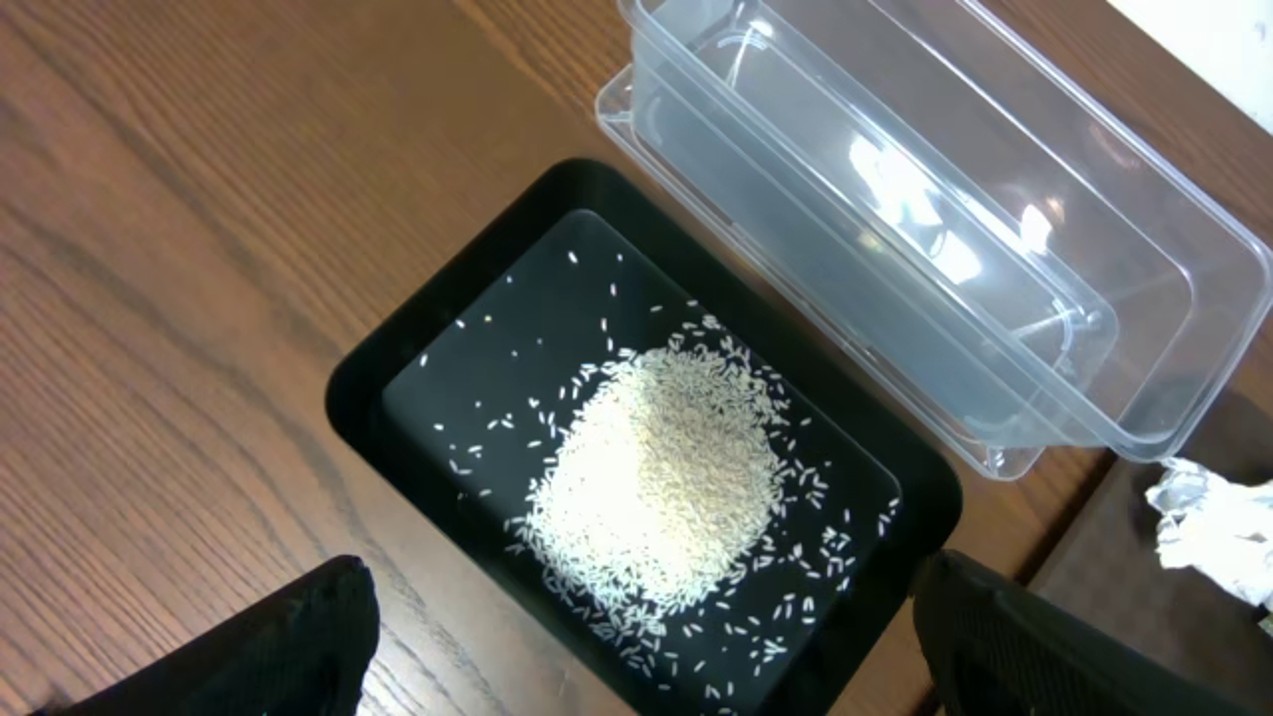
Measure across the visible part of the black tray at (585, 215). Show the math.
Actual span ≈ 28.7 cm
Edges: (441, 271), (865, 653)
Span in pixels = √((865 − 441)² + (653 − 271)²) = 571 px
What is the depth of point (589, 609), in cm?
32.0
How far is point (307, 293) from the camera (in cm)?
34.0
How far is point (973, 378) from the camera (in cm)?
31.4
